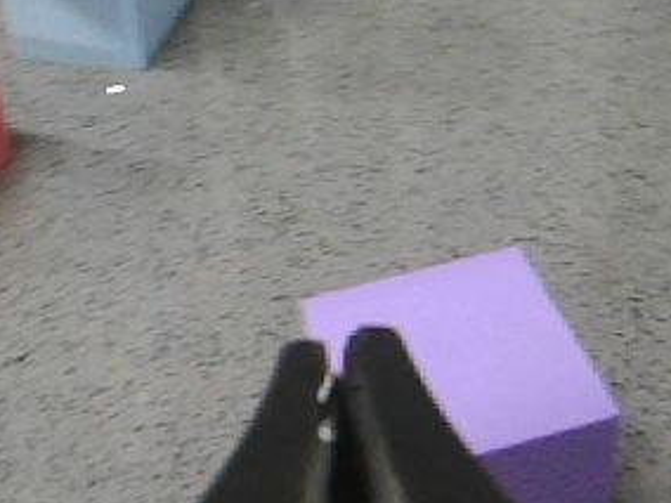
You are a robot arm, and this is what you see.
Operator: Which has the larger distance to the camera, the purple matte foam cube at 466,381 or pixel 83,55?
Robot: Pixel 83,55.
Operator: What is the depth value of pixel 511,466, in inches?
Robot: 10.7 inches.
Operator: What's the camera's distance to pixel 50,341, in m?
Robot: 0.382 metres.
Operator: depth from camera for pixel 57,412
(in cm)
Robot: 36.1 centimetres.
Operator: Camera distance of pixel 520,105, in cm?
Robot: 46.3 centimetres.
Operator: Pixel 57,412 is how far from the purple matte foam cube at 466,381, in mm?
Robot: 141 millimetres.
